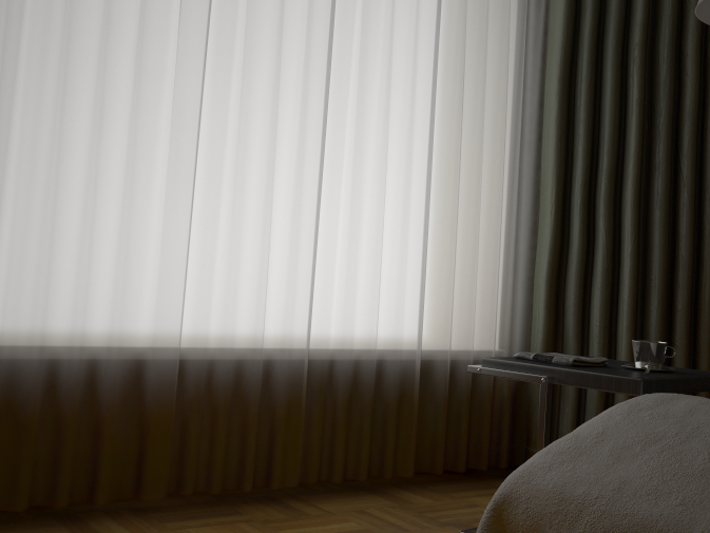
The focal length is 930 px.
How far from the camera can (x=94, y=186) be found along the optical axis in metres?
2.64

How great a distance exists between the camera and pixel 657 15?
3504mm

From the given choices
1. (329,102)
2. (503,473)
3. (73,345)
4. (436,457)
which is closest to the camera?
(73,345)

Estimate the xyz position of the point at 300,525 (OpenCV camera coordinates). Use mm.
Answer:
(-158, 748, 2735)

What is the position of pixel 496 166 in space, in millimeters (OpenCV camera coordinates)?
(537, -381, 3515)

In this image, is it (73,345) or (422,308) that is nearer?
(73,345)

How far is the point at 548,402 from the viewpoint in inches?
98.5

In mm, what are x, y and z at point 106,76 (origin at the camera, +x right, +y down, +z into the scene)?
(-711, -543, 2656)

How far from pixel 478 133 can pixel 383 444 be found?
119cm

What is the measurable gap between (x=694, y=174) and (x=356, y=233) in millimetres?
1318

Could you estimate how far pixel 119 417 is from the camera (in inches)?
107

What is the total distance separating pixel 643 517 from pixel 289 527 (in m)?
1.34

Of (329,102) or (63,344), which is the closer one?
(63,344)

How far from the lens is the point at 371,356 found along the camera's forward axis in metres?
3.19

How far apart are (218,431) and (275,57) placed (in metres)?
1.18

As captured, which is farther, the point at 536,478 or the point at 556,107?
the point at 556,107

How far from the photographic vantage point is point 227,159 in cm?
291

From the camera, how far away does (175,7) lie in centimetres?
281

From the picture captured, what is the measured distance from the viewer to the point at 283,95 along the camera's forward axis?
3.01 metres

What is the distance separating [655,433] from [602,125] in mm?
1911

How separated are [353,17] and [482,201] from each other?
33.6 inches

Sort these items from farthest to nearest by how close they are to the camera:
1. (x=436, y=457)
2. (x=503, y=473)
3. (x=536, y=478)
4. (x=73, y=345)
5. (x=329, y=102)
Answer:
(x=503, y=473) → (x=436, y=457) → (x=329, y=102) → (x=73, y=345) → (x=536, y=478)

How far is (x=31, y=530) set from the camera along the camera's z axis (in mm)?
2524
